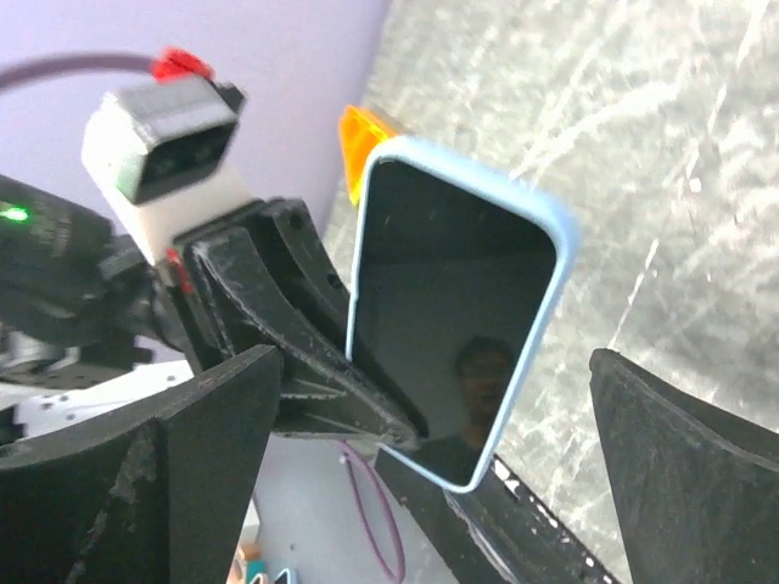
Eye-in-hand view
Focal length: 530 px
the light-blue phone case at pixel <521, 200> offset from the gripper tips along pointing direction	36 millimeters.
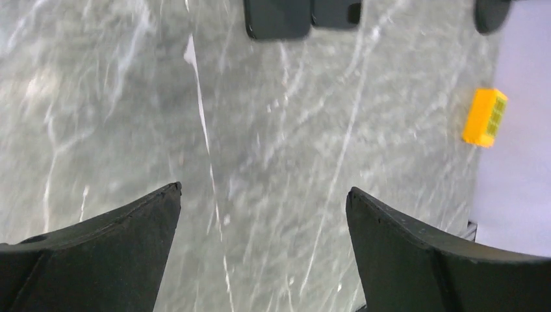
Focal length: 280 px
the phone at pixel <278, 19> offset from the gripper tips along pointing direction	188 millimeters.
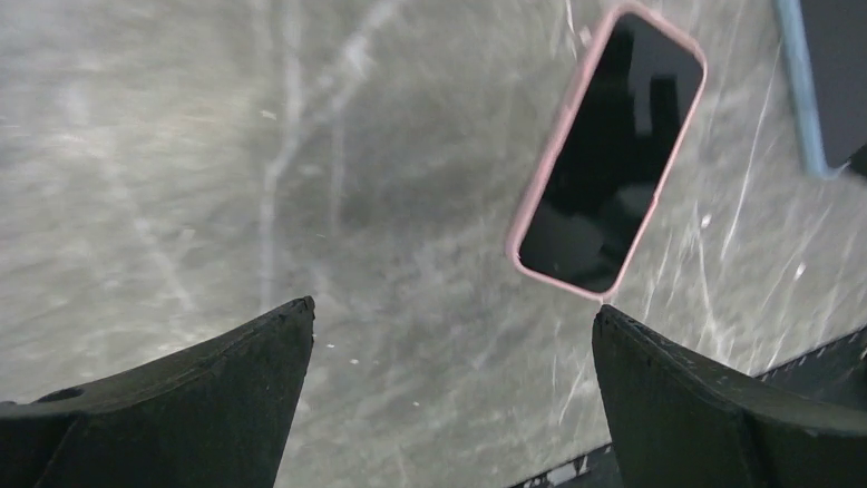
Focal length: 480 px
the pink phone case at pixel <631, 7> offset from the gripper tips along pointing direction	184 millimeters.
